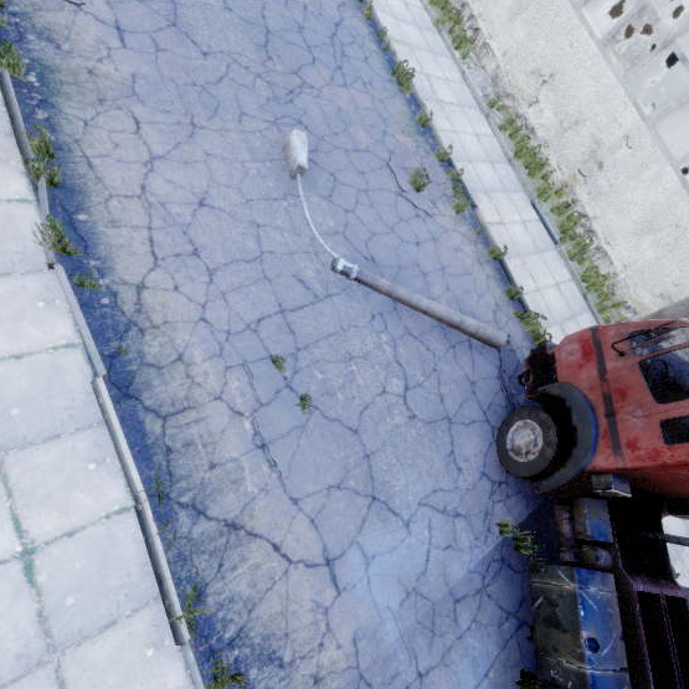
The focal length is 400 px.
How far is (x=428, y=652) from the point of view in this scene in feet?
17.8

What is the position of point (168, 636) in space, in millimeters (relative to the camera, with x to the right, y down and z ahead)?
(-1856, 3072, 4100)

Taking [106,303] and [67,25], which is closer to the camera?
[106,303]

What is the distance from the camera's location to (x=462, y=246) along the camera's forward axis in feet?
30.8

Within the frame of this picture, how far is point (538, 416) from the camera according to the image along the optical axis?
6893 millimetres

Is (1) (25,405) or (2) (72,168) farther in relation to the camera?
(2) (72,168)

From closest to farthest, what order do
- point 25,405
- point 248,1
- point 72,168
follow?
point 25,405 → point 72,168 → point 248,1

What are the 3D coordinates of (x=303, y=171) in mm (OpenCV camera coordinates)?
(-749, -3132, 7289)

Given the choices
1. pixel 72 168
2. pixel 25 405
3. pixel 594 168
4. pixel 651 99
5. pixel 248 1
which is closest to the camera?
pixel 25 405

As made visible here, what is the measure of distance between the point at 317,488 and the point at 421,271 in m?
4.94

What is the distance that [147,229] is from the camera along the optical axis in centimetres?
565

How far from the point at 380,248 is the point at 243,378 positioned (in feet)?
13.1

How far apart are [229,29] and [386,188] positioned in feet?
14.4

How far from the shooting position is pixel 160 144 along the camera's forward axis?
628 cm

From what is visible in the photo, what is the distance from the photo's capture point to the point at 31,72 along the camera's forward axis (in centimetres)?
565

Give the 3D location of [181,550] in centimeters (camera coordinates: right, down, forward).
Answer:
(-185, 234, 444)

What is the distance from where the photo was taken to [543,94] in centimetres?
1276

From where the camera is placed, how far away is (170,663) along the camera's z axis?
4.03 metres

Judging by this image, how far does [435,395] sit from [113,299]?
5.31 m

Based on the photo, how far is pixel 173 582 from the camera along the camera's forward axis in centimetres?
429

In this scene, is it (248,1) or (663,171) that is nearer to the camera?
(248,1)

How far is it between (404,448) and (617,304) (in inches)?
379

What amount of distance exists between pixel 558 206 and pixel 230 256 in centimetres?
1082
